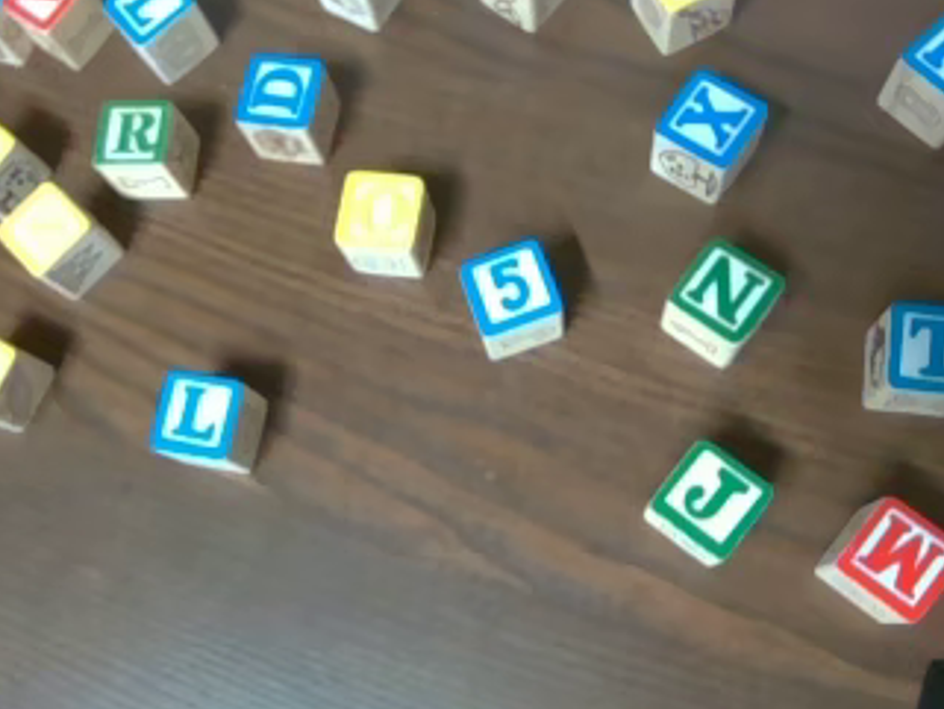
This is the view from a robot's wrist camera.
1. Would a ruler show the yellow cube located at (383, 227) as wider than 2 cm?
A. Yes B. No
A
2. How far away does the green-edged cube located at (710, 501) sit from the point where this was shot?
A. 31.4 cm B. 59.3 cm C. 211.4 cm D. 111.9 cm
A
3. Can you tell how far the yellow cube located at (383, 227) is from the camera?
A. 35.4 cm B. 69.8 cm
A
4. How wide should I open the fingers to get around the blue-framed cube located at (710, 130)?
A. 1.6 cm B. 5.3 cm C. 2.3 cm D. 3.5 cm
D
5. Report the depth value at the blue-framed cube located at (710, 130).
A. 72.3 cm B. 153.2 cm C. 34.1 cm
C
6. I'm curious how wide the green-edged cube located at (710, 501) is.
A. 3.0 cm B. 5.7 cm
A
